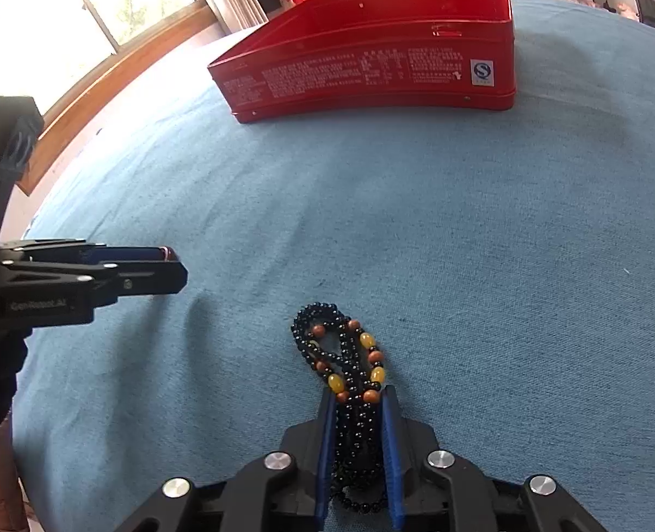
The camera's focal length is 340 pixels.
- measured depth of the red tin at (374, 63) (centimetres): 20.5
- sensor-to-point at (107, 147) distance (centimetres): 49.8
- depth at the point at (465, 223) (centimetres): 15.1
- Distance (the red tin at (374, 63), the point at (465, 223)) (centimetres): 13.9
- the point at (247, 85) depth from viewpoint (centimetres): 25.6
- range the point at (107, 147) to the point at (437, 76) (centimetres): 57.7
- the point at (437, 76) camera distance (centimetres): 19.6
- 3D dist the point at (247, 85) to the point at (143, 455) (centimetres): 28.3
